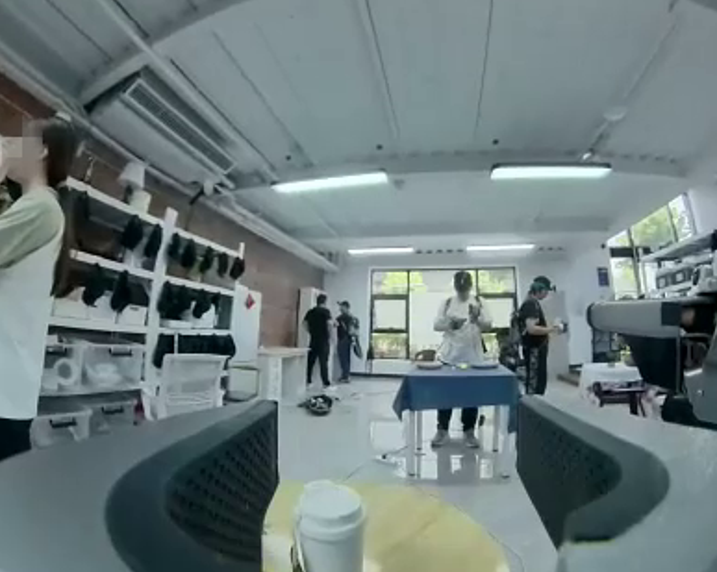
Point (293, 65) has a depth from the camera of 1.71 m.
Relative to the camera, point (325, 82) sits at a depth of 1.86 m.
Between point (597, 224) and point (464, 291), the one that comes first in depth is point (464, 291).
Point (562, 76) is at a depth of 1.39 m.
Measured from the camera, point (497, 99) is 1.78 m away.
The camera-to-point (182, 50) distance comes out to 1.53 m.
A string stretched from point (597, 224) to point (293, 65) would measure 4.92 m.
